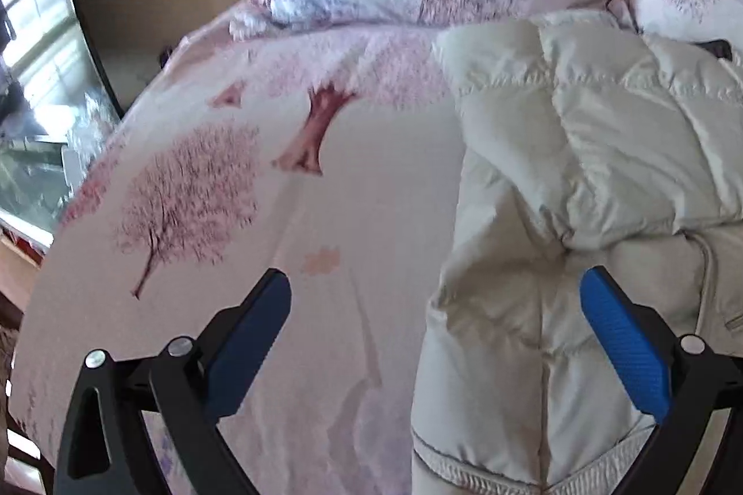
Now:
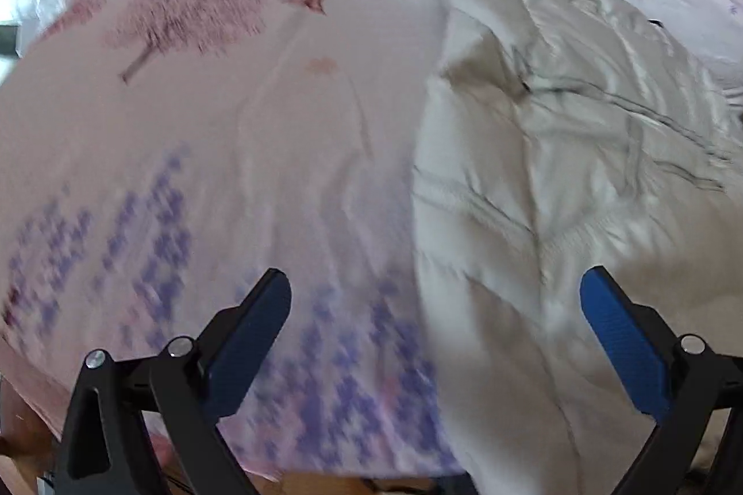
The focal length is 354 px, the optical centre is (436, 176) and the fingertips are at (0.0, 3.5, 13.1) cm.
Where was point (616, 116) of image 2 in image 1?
[684, 267]
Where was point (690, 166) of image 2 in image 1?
out of view
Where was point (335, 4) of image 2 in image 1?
[337, 148]
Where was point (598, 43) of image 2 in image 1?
[658, 149]
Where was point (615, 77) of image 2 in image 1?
[683, 196]
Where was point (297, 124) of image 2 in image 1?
[300, 352]
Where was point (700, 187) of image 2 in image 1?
out of view
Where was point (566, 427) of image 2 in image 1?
out of view
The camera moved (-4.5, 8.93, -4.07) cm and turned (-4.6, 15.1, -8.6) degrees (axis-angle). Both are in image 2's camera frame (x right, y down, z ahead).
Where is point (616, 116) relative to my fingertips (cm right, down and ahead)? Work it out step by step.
Same point in image 1: (684, 267)
Lens distortion: too large to triangulate
Depth by eye ≈ 20.6 cm
Right of the camera ≈ 11.7 cm
Down from the camera ≈ -3.8 cm
From the fingertips = (right, down, depth) - fingertips = (11.7, -3.8, 20.6) - (0.0, 3.5, 13.1) = (11.7, -7.3, 7.5) cm
Between the fingers? no
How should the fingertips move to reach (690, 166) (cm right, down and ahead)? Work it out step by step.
Same point in image 1: out of view, so can't triangulate
Depth by eye ≈ 22.0 cm
Right of the camera ≈ 19.5 cm
Down from the camera ≈ -0.8 cm
From the fingertips = (right, down, depth) - fingertips = (19.5, -0.8, 22.0) - (0.0, 3.5, 13.1) = (19.5, -4.3, 8.9) cm
Between the fingers? no
